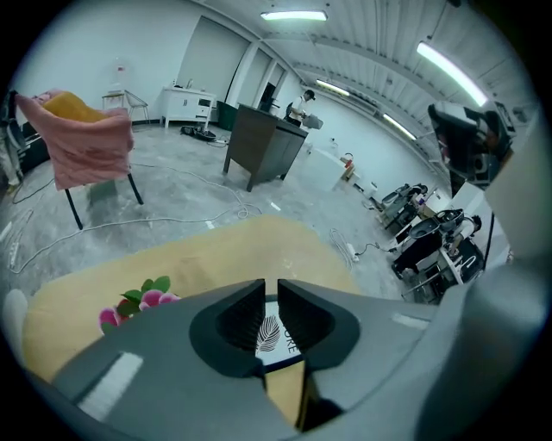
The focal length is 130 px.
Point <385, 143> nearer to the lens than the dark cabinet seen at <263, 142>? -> no
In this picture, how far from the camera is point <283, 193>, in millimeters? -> 1627 millimeters
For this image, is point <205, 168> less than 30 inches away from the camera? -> no
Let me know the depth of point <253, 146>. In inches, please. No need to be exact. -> 42 inches
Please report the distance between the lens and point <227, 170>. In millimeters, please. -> 1408 millimeters
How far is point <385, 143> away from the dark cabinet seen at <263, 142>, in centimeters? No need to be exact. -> 546 centimeters
